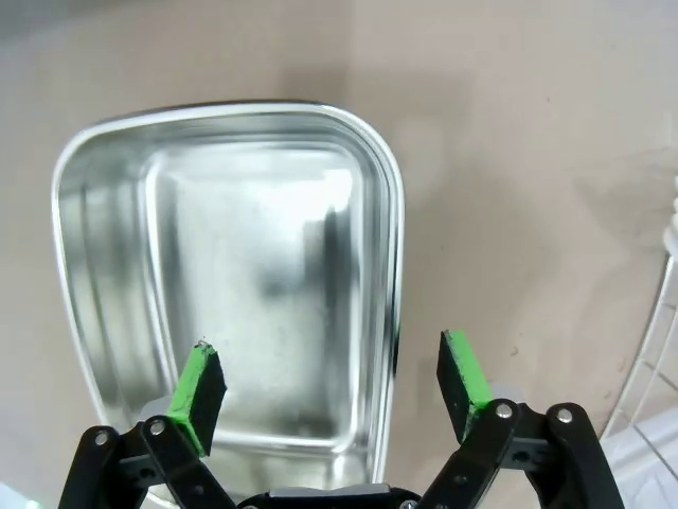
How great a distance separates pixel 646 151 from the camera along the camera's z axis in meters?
0.145

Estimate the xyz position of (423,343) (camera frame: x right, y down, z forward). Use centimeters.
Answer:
(4.1, 3.9, 18.4)

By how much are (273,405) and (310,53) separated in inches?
7.01

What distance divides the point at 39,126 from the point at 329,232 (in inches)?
7.17

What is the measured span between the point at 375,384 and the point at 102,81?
210 millimetres

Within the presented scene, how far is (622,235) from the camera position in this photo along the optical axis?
6.25 inches

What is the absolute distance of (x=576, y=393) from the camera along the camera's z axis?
0.186 metres

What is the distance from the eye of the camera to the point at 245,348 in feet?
0.630

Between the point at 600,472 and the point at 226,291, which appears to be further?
the point at 226,291

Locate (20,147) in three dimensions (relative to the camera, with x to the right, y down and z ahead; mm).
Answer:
(-194, -70, 170)

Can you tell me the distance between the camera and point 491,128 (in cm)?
15.2

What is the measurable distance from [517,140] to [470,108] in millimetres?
25

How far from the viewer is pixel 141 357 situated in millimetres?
180

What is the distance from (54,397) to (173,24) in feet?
0.874

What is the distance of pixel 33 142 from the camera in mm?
168

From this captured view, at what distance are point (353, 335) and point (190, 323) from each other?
0.085 m

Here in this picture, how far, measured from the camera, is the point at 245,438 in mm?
212

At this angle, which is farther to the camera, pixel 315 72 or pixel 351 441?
pixel 351 441

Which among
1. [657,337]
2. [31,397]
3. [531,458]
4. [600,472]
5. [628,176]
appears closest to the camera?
[600,472]

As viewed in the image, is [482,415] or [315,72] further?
[315,72]

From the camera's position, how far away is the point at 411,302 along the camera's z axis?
0.178m

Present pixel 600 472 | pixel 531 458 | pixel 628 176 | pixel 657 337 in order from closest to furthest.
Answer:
pixel 600 472, pixel 531 458, pixel 628 176, pixel 657 337

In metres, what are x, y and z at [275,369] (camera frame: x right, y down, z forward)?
(-0.033, 0.055, 0.194)
